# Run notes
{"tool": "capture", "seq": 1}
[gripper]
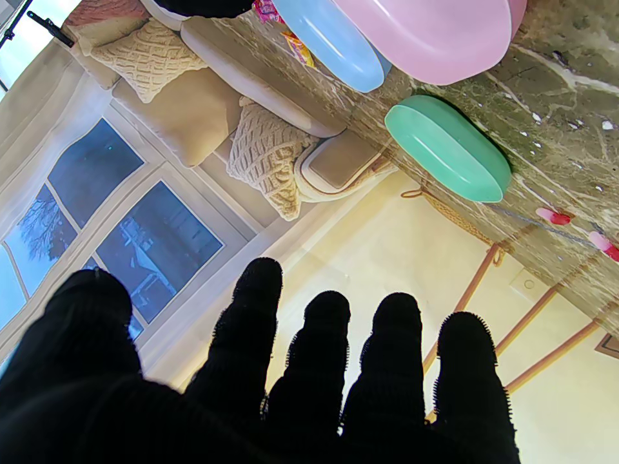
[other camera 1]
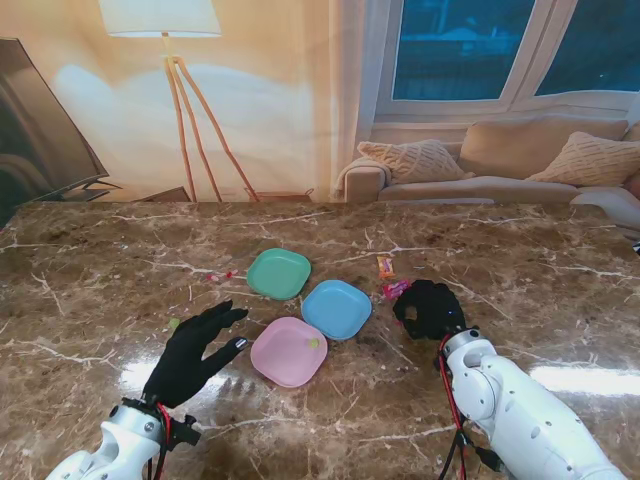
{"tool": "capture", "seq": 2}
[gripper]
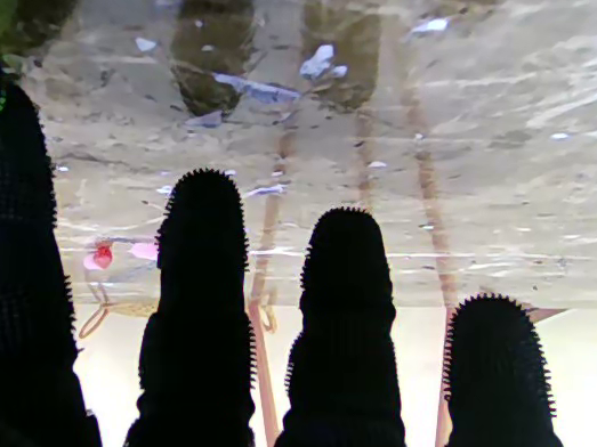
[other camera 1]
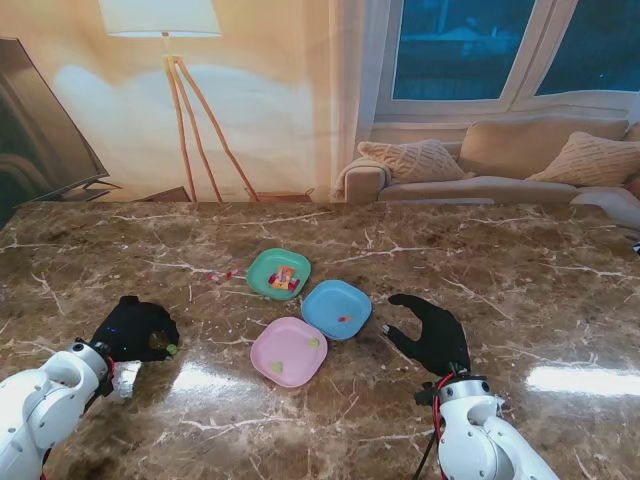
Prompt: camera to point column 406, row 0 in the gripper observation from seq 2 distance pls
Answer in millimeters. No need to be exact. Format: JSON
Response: {"estimate_mm": 95}

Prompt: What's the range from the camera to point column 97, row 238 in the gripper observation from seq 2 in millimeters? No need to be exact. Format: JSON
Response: {"estimate_mm": 255}

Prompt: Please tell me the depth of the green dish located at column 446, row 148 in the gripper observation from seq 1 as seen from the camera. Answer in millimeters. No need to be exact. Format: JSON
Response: {"estimate_mm": 332}

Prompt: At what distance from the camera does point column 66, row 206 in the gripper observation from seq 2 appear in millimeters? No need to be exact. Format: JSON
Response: {"estimate_mm": 205}

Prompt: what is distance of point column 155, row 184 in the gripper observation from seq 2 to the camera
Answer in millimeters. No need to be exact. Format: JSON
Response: {"estimate_mm": 179}

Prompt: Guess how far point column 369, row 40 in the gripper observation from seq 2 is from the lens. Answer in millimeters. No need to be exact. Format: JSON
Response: {"estimate_mm": 106}

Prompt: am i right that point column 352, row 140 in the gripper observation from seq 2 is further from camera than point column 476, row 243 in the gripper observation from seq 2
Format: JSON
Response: {"estimate": false}

